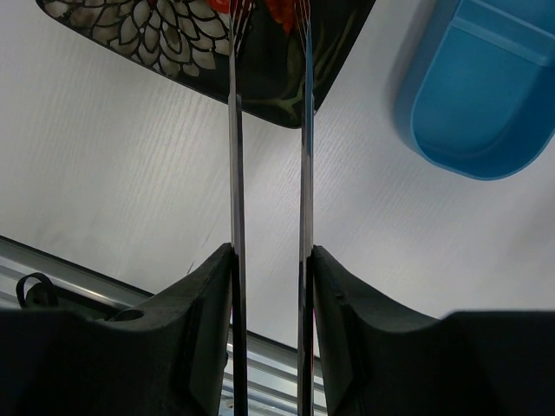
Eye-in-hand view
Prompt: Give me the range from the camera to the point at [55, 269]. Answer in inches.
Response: 12.1

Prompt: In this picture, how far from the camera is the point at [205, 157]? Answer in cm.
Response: 27.1

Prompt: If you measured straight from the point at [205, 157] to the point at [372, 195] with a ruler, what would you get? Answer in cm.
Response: 14.2

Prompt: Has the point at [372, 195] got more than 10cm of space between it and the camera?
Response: yep

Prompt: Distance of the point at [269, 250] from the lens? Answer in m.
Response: 0.305

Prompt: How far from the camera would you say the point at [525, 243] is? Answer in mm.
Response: 306

